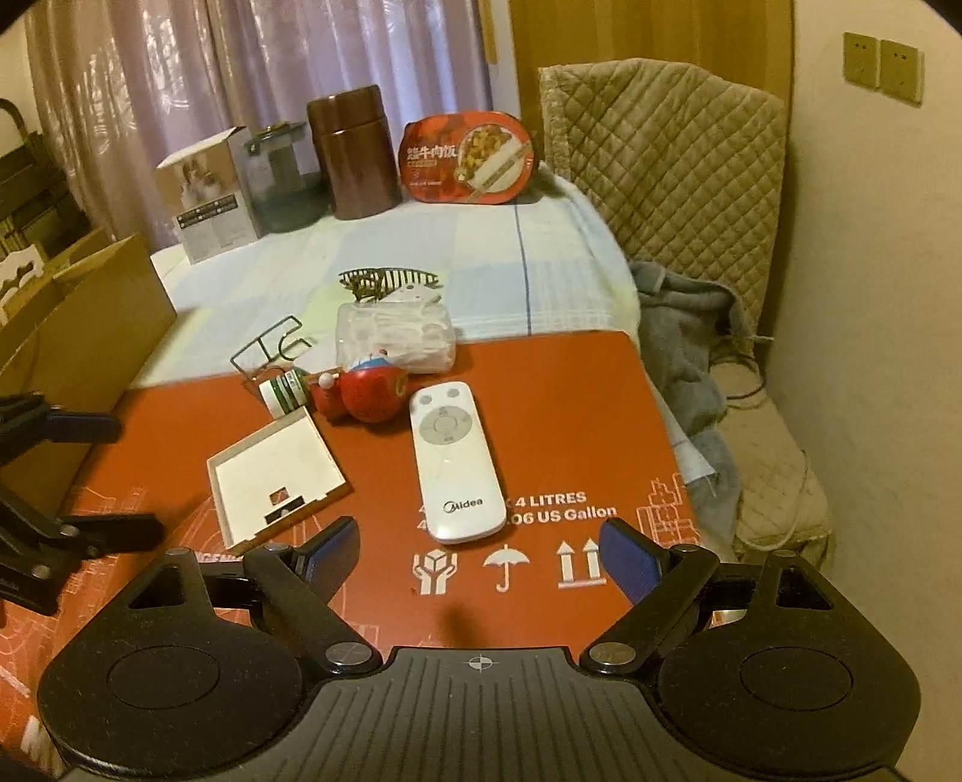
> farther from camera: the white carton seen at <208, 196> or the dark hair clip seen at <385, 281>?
the white carton
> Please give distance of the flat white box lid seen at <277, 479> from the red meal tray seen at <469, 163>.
475 mm
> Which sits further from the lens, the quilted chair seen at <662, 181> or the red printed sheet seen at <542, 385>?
the quilted chair
